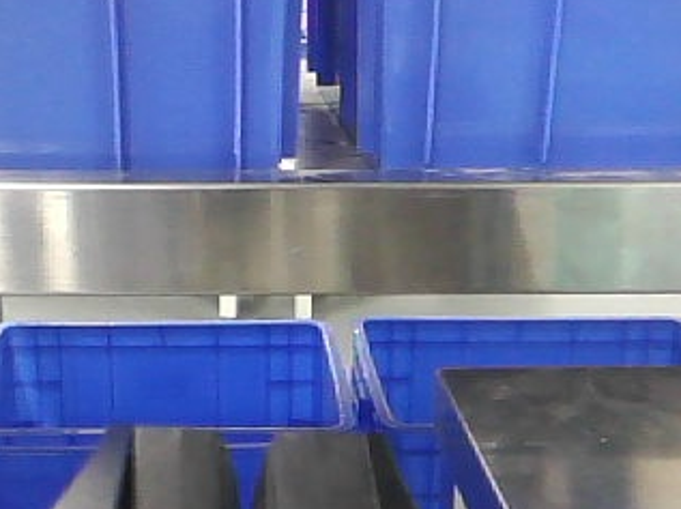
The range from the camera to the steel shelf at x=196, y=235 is 53.8 cm.
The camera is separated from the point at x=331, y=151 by 64.5 cm.
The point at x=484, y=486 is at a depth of 49.0 cm.
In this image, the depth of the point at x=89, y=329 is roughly 127.2 cm.
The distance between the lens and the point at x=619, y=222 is 57.7 cm.
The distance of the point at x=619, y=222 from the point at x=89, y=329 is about 83.4 cm.
